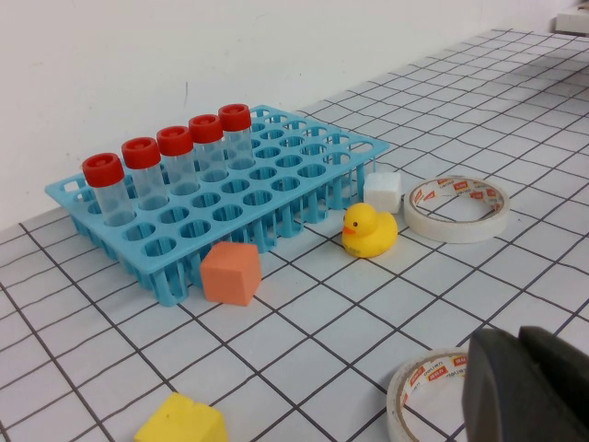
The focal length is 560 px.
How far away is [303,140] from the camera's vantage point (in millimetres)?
563

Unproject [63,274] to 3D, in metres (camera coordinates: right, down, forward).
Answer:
(-0.206, 0.043, 0.495)

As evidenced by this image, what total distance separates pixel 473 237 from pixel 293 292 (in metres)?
0.17

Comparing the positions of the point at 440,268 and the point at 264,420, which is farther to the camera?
the point at 440,268

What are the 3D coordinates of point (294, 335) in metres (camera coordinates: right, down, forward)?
(-0.002, 0.079, 0.403)

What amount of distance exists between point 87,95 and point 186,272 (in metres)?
0.25

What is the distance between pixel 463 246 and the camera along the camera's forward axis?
19.06 inches

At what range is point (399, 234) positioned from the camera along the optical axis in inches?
20.02

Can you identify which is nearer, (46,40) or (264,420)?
(264,420)

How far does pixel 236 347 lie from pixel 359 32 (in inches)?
23.48

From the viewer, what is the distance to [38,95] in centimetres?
55.0

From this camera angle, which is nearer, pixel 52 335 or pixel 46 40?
pixel 52 335

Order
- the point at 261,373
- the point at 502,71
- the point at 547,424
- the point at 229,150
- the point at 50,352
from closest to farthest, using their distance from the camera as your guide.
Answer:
1. the point at 547,424
2. the point at 261,373
3. the point at 50,352
4. the point at 229,150
5. the point at 502,71

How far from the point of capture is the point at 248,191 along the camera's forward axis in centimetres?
49.4

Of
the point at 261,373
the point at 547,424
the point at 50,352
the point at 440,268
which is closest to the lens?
the point at 547,424

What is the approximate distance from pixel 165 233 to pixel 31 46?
0.792ft

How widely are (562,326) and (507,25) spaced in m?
0.93

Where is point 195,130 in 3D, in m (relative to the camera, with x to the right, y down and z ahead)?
(-0.090, -0.084, 0.497)

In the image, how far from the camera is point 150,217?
46.9cm

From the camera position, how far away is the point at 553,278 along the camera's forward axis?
436 mm

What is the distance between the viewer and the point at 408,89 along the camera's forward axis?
0.85m

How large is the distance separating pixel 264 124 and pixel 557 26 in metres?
0.96

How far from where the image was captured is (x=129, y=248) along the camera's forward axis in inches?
17.09
